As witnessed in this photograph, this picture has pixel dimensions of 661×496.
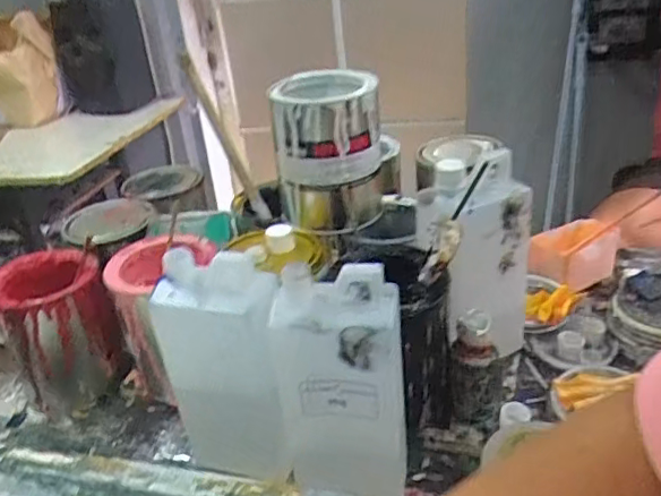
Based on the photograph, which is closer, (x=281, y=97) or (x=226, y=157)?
(x=281, y=97)

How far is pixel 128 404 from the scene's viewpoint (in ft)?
2.26

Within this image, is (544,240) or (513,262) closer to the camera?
(513,262)

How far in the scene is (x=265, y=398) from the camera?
1.683 feet

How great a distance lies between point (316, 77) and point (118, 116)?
145.1cm

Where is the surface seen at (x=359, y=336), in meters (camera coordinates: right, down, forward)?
(0.021, 0.064, 0.455)

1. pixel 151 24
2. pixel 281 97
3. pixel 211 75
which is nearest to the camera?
pixel 281 97

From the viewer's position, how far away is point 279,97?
0.60m

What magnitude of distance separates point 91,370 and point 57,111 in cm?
152.1

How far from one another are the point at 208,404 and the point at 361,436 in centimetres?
13.6

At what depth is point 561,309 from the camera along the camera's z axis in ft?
2.35

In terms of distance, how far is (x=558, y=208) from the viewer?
2619 millimetres

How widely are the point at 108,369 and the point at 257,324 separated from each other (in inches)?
11.83

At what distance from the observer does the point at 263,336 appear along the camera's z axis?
1.566ft

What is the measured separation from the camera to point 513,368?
68.1 cm

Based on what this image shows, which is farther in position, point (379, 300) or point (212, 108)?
point (212, 108)

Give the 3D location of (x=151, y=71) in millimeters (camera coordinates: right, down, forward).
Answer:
(-567, -557, 2012)

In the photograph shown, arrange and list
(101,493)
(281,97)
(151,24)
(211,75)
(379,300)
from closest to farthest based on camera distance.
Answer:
(379,300), (101,493), (281,97), (151,24), (211,75)

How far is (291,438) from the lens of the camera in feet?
1.74

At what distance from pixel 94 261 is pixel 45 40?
1.44 m

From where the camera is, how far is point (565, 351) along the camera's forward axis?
2.240 ft

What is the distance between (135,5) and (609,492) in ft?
6.29

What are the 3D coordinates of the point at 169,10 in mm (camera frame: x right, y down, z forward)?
(-498, -732, 1963)
